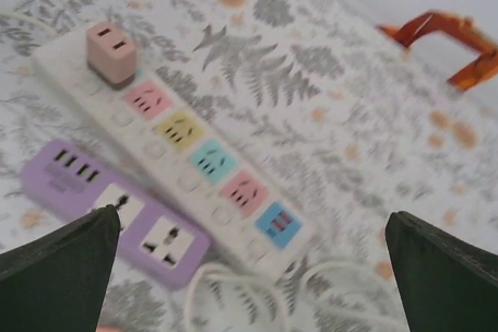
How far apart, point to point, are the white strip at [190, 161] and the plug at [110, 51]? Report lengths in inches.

Approx. 4.5 inches.

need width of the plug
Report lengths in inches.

Approx. 2.1 inches.

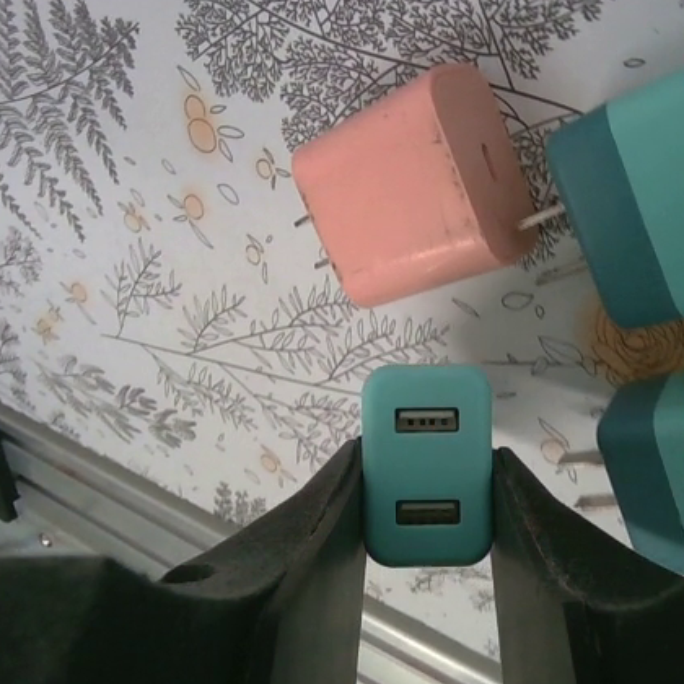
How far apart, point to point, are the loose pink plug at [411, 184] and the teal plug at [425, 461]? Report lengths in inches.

Approx. 2.2 inches.

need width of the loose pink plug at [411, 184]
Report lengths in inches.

Approx. 1.9 inches.

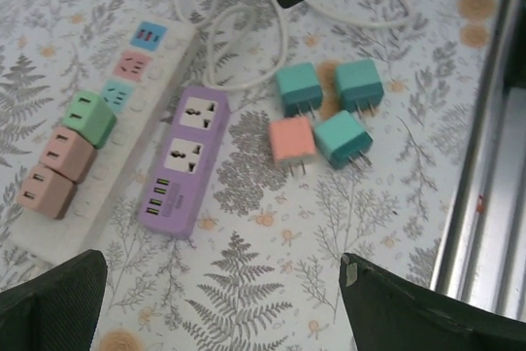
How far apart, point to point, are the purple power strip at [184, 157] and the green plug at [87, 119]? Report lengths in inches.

Approx. 3.9 inches.

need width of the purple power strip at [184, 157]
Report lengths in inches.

Approx. 2.1 inches.

